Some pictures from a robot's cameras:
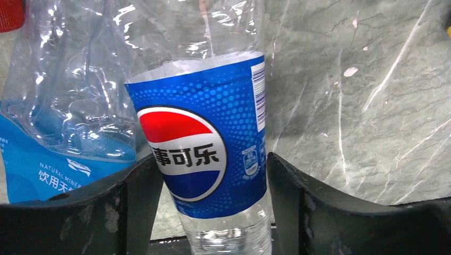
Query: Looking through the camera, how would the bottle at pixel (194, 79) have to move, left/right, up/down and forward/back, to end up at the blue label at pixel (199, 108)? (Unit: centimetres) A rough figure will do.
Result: Right 0 centimetres, down 1 centimetre and forward 0 centimetres.
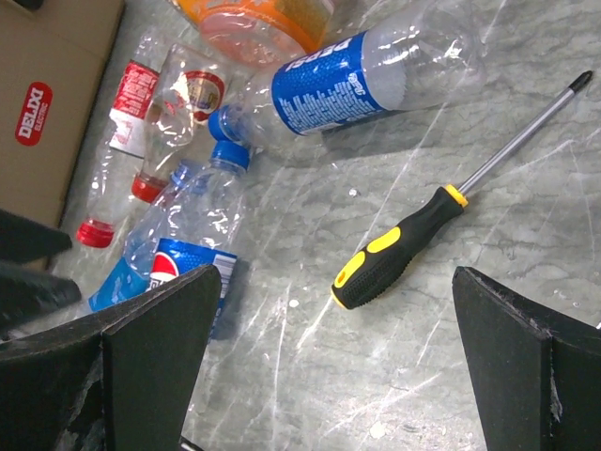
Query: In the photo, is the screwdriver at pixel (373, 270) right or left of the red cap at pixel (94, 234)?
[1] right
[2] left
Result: [1] right
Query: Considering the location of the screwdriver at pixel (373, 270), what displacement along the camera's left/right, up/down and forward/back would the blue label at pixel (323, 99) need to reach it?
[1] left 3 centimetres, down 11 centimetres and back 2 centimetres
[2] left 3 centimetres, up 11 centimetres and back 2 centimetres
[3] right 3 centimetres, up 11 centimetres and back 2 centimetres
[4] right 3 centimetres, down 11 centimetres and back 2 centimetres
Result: [4] right 3 centimetres, down 11 centimetres and back 2 centimetres
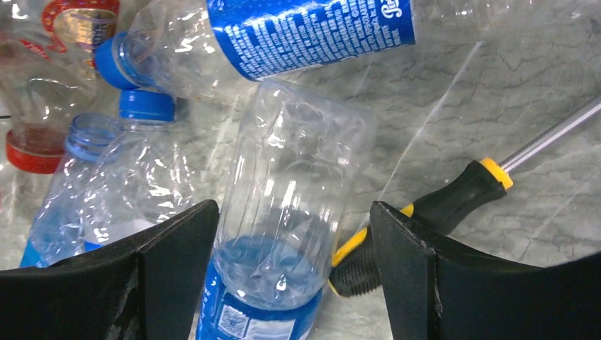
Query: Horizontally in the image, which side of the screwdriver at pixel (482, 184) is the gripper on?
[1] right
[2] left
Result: [2] left
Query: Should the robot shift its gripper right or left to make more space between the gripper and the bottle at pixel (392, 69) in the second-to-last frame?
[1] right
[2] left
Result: [2] left
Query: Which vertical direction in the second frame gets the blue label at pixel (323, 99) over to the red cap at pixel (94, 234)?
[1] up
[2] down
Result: [2] down
